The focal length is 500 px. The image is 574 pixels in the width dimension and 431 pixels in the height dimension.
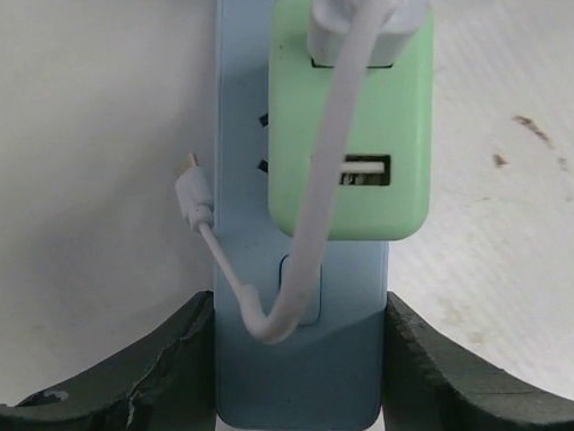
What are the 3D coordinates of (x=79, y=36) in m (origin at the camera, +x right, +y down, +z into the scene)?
(-0.055, -0.048, 0.138)

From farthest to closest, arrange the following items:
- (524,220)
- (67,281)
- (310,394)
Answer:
(524,220) > (67,281) > (310,394)

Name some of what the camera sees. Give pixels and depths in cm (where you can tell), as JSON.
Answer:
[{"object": "pale green plug adapter", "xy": [358, 135]}, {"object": "white cable", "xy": [319, 237]}, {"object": "light blue socket block", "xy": [296, 376], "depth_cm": 11.8}]

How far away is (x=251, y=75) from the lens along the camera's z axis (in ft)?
0.38

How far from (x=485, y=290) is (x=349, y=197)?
9.2 centimetres

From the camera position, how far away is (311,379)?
118 millimetres

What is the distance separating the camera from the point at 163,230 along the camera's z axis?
0.471 ft

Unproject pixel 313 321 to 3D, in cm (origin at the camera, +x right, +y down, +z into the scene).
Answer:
(0.6, 2.5, 11.7)

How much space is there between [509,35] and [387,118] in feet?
0.31

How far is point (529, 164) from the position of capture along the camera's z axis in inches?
6.28

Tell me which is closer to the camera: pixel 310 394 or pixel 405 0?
pixel 405 0

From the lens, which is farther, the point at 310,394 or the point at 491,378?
the point at 310,394

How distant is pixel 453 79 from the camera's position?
15.4cm

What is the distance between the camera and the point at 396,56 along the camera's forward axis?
0.08 m

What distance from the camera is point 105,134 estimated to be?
0.14 meters

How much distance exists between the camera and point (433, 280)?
15.7 cm

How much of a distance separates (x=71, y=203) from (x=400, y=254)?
97 mm
